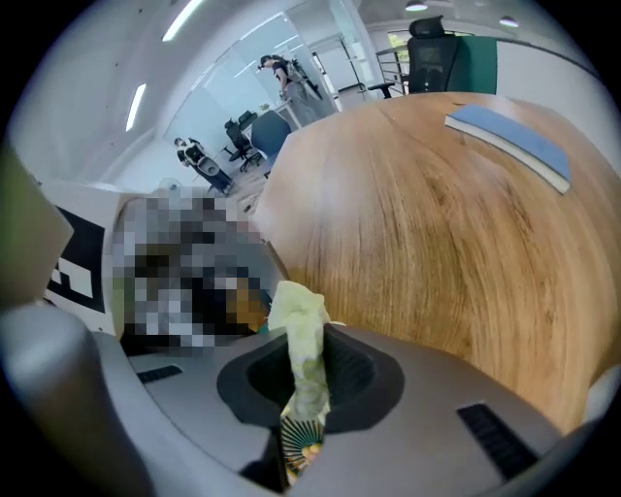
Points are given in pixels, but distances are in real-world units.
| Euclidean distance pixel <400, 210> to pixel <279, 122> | 167 centimeters |
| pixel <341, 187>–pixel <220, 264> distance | 17 centimeters |
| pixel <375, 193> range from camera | 16 centimeters |
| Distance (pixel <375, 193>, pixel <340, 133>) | 21 centimeters |
